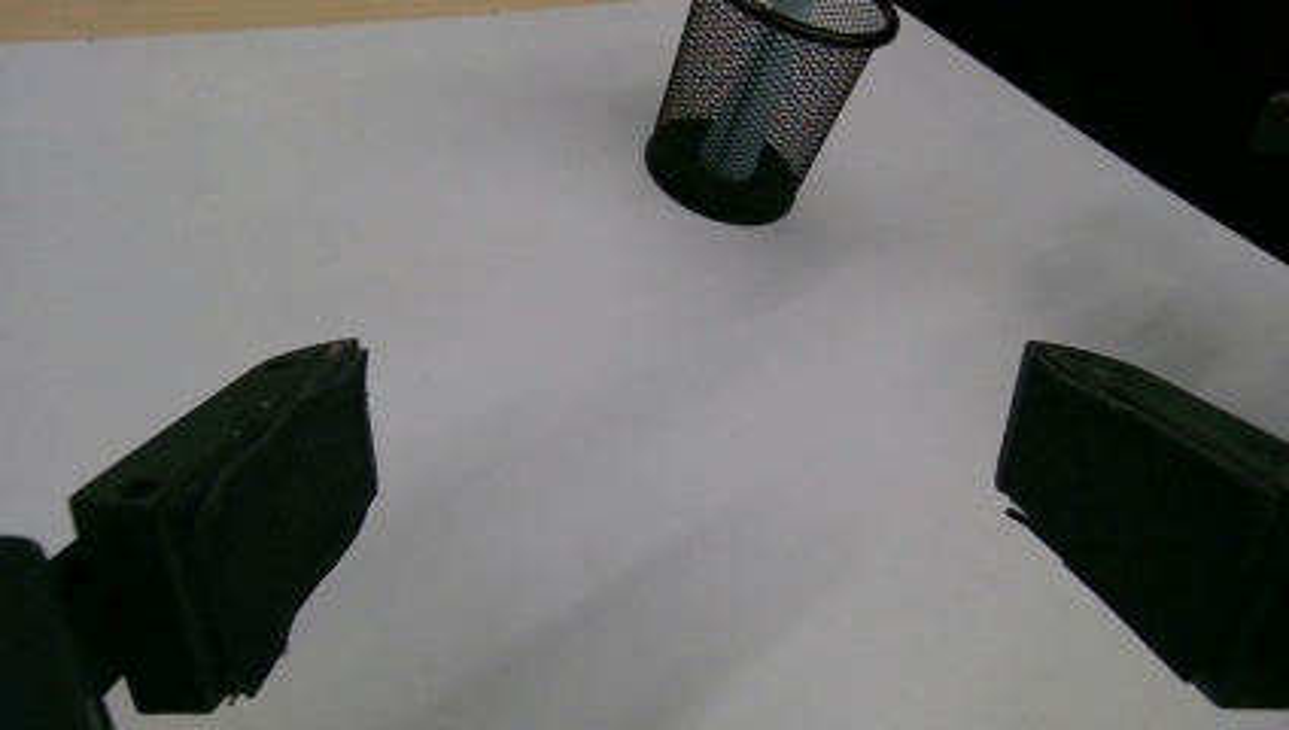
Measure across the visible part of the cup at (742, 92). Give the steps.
True size: about 7.5 cm
Edges: (673, 71), (833, 120)
Size in pixels = sqrt((833 - 673)^2 + (120 - 71)^2) = 167 px
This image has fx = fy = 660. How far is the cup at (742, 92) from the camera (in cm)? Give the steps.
Distance from the camera = focal length * true size / size in pixels = 660 * 7.5 / 167 = 29.6 cm
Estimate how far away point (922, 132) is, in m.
0.448
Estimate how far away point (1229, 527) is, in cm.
6.3
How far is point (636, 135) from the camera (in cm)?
35.5
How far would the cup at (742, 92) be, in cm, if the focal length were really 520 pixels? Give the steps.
Distance from the camera = focal length * true size / size in pixels = 520 * 7.5 / 167 = 23.4 cm
